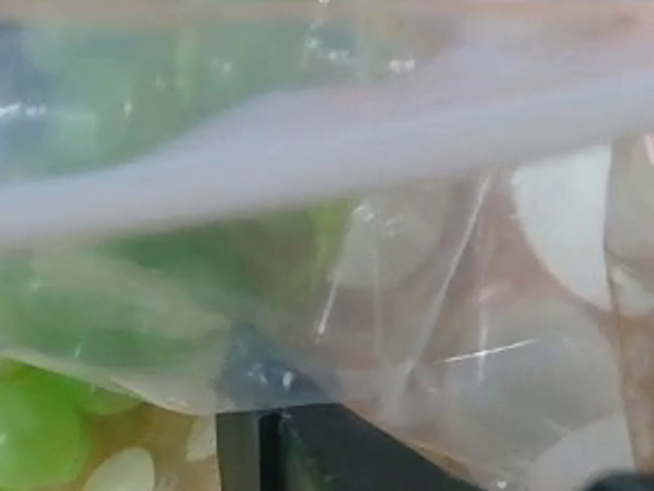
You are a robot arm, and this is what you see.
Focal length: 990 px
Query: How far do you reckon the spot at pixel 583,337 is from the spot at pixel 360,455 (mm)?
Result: About 55 millimeters.
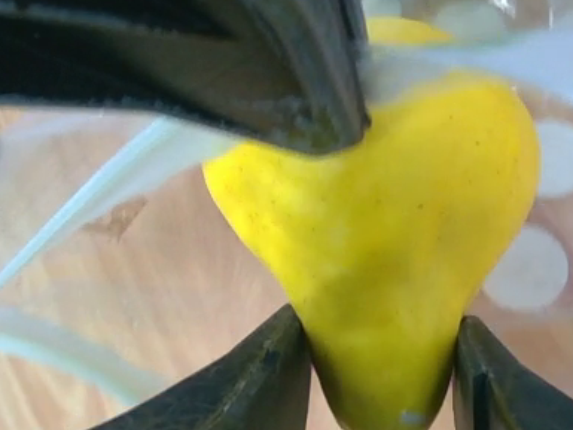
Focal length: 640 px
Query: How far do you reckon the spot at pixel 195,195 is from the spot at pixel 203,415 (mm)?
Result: About 175 millimeters.
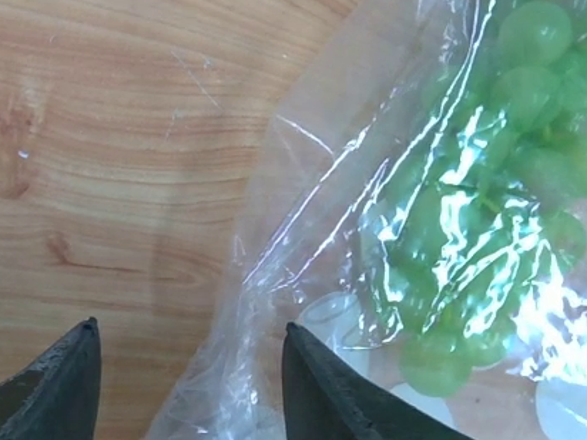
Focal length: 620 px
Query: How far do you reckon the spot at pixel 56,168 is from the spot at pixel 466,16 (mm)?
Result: About 131 millimeters.
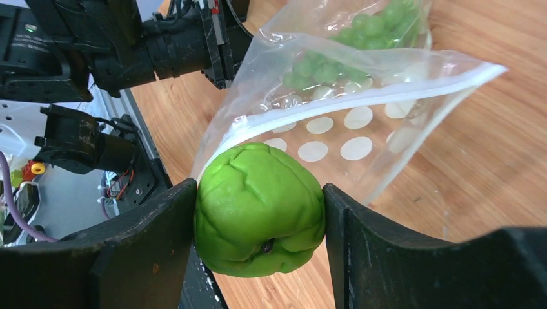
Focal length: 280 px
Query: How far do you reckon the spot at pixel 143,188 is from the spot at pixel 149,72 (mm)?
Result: About 248 millimeters.
